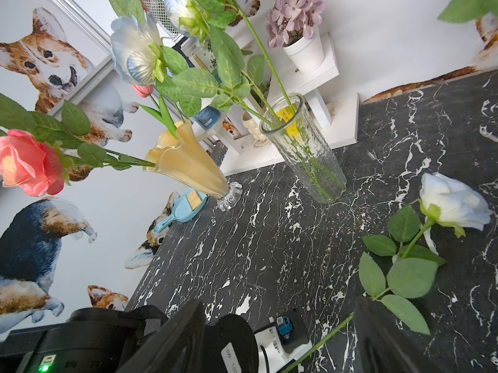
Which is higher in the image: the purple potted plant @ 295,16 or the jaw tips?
The purple potted plant @ 295,16 is higher in the image.
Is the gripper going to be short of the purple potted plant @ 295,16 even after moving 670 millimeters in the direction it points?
no
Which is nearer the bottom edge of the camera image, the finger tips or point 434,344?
Point 434,344 is nearer the bottom of the camera image than the finger tips.
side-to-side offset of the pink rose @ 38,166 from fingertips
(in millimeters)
309 millimeters to the left.
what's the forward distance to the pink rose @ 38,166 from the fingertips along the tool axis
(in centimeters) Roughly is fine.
Looks like 18 centimeters.
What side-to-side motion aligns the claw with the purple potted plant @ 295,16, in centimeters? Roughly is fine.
My estimate is 2 centimeters to the right.
